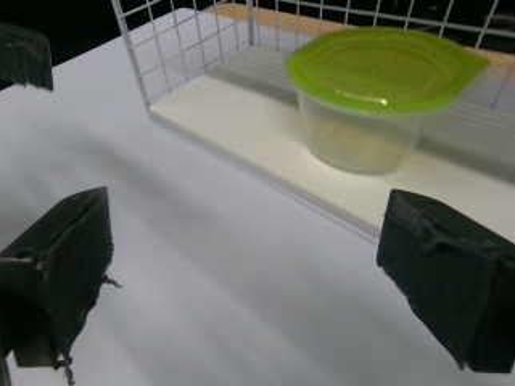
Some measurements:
How wide is the container, so I know how far to open the claw, in m? Answer in JSON.
=> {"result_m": 0.102}
Compute the depth of the container in camera coordinates. (Unit: m) Answer in JSON.
=> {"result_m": 0.221}
